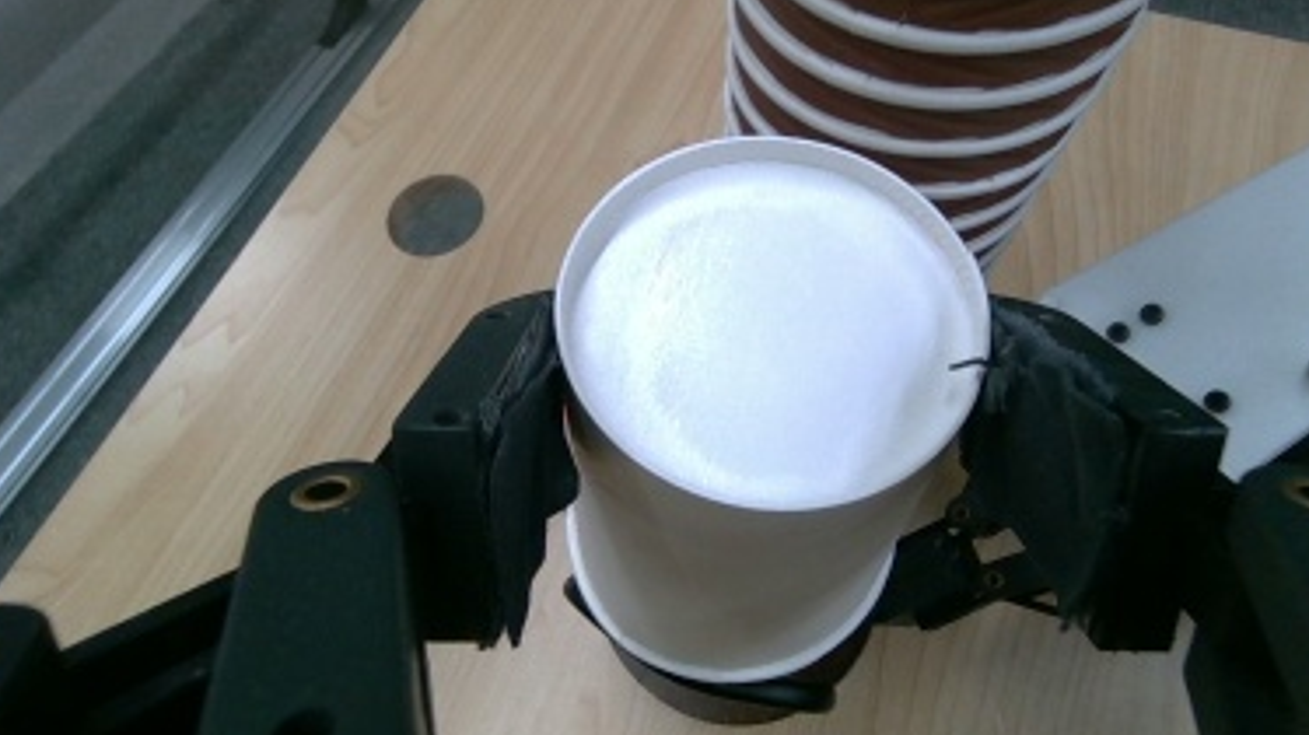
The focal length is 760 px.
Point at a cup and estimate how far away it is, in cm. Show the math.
Location: (775, 302)
Opposite edges: (568, 409), (967, 409)
Size in pixels = 967 − 568 = 399 px
Real size ≈ 4.8 cm
Distance from the camera = focal length × real size / size in pixels = 760 × 4.8 / 399 = 9.1 cm
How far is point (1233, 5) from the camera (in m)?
1.305
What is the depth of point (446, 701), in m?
0.284
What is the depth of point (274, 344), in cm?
35.6
